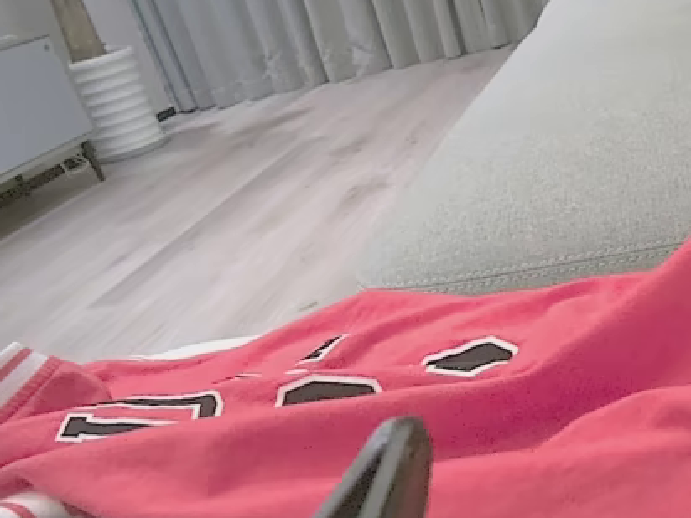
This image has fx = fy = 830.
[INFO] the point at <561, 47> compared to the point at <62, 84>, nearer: point at <561, 47>
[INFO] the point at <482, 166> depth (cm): 68.6
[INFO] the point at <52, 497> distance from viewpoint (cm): 31.5
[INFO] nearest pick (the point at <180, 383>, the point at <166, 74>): point at <180, 383>
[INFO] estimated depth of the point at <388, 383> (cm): 30.3
